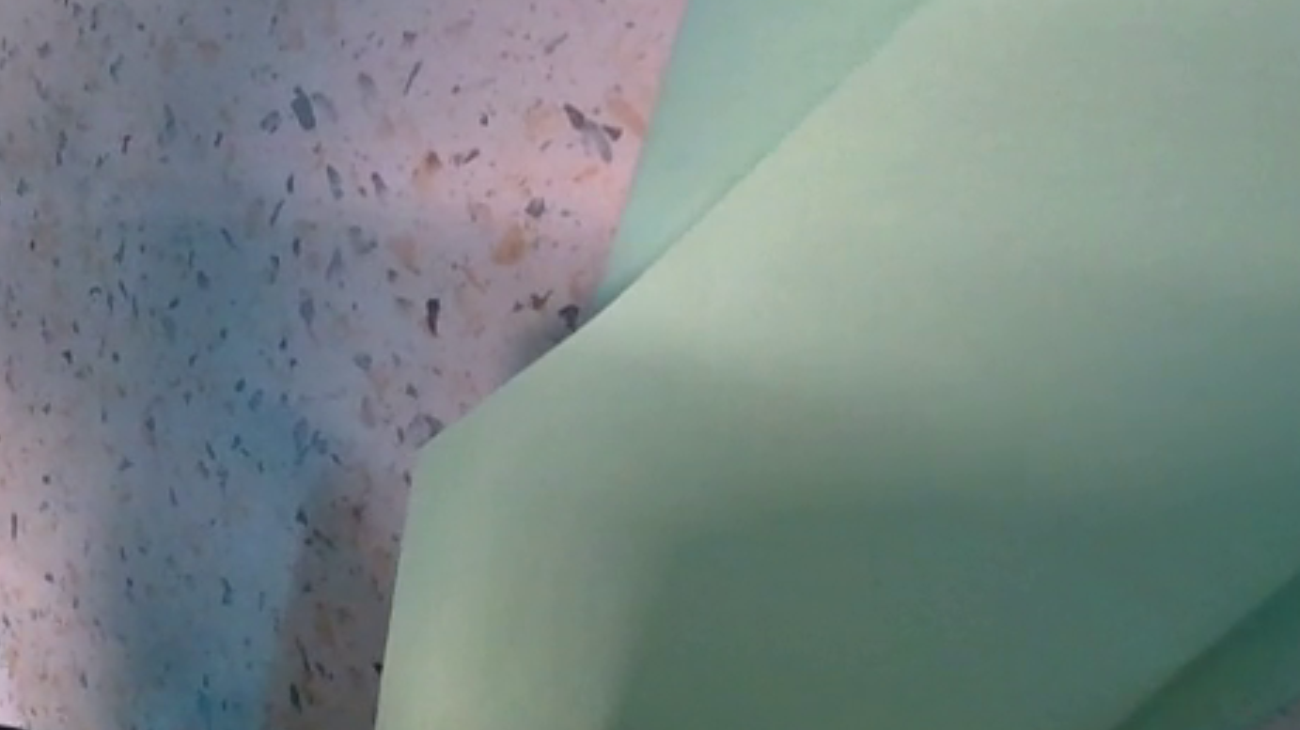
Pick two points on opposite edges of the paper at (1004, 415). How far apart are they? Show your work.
Physical size: about 4.9 cm
Edges: (764, 155), (1273, 705)
Apparent size = sqrt((1273 - 764)^2 + (705 - 155)^2) = 749 px
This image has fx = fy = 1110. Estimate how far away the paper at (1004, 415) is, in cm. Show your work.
Depth = focal length * physical size / apparent size = 1110 * 4.9 / 749 = 7.3 cm
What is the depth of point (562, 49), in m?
0.10
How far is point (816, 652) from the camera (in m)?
0.08
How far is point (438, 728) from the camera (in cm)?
10.5
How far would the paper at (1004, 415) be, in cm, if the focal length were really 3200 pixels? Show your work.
Depth = focal length * physical size / apparent size = 3200 * 4.9 / 749 = 20.9 cm
